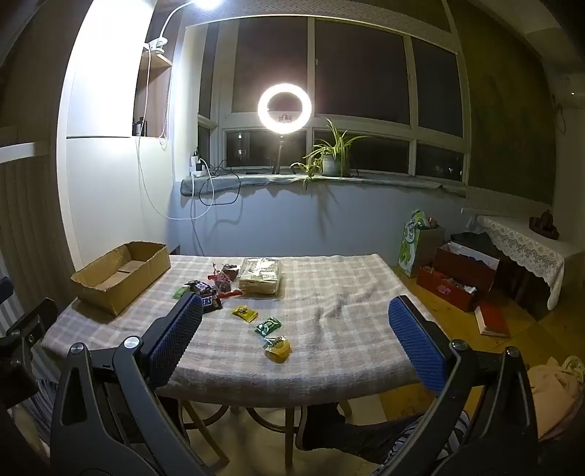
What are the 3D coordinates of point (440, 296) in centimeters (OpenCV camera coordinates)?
(67.3, 28.4, 84.4)

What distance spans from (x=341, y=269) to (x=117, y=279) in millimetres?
613

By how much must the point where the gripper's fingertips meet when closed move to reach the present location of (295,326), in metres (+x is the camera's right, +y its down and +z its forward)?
(0.005, 0.126, 0.246)

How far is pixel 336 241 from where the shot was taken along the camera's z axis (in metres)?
1.085

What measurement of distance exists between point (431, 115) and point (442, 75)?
56.0 centimetres

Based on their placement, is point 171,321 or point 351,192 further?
point 351,192

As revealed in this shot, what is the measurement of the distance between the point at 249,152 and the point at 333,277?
135.3 centimetres

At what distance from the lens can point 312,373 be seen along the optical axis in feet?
0.895

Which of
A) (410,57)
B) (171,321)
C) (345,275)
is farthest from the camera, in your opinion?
(410,57)

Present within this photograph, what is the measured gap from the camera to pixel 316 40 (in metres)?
1.373

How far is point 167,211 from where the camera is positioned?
907 millimetres

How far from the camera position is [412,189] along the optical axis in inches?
40.17

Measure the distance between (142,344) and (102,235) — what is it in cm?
64.9

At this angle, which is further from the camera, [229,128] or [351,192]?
[229,128]

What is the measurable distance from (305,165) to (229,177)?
0.351m

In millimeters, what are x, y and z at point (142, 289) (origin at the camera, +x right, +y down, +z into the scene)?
(-343, 128, 422)

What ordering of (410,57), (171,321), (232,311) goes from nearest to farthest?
(171,321) < (232,311) < (410,57)

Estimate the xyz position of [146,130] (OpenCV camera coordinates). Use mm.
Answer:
(-696, -487, 830)

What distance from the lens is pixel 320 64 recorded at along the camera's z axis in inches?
57.68

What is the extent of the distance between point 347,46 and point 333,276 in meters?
1.968

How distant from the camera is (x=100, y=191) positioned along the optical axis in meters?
0.467

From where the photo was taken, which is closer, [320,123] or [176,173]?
[176,173]

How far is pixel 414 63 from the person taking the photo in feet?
4.882

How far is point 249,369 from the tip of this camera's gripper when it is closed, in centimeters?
22.4

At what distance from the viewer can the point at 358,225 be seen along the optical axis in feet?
3.490

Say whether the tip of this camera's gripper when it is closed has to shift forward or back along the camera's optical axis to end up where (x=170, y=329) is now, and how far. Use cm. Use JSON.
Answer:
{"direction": "back", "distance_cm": 4.9}

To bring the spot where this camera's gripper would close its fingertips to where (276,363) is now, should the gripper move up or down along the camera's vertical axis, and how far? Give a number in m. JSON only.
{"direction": "down", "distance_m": 0.153}
